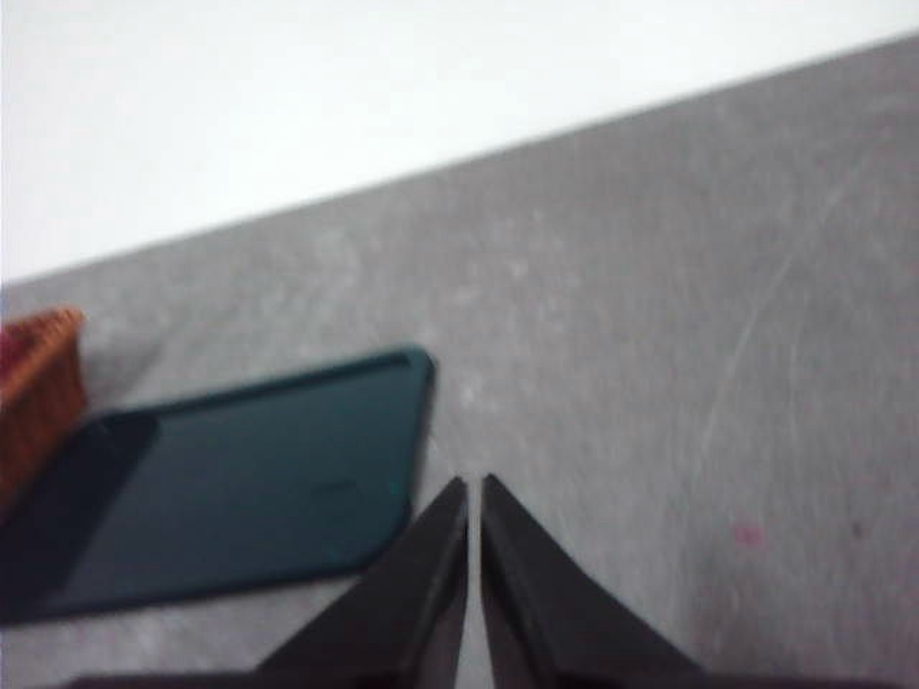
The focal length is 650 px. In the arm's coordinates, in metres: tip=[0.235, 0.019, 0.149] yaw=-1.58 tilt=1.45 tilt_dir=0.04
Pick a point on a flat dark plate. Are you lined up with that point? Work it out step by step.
Flat dark plate: at (229, 490)
Spot straight below the gripper: below the picture
Error right in the picture ≈ -0.178 m
Error up in the picture ≈ 0.178 m
Picture right, in the arm's axes = (cos(yaw), sin(yaw)) = (cos(-1.58), sin(-1.58)) = (-0.009, -1.000)
Picture up, in the arm's axes = (-sin(yaw), cos(yaw)) = (1.000, -0.009)
Move = error right × picture right + error up × picture up = -0.178 × (-0.009, -1.000) + 0.178 × (1.000, -0.009) = (0.180, 0.176) m
New position = tip + move = (0.235, 0.019) + (0.180, 0.176) = (0.415, 0.195) m
Distance to move = √(0.180² + 0.176²) = 0.252 m
Lined up (within 0.02 m)? 0.252 ≥ 0.02, so no
